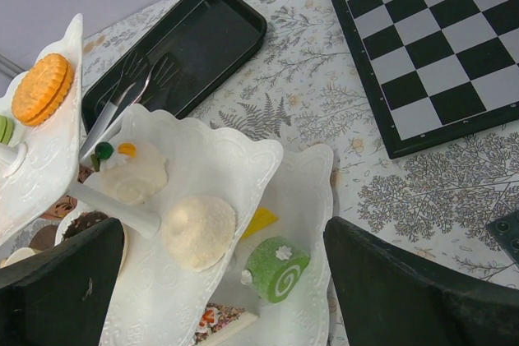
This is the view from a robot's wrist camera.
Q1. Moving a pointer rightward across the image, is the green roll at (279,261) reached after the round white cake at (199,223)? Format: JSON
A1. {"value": "yes"}

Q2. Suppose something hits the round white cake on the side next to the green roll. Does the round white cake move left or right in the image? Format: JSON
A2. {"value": "left"}

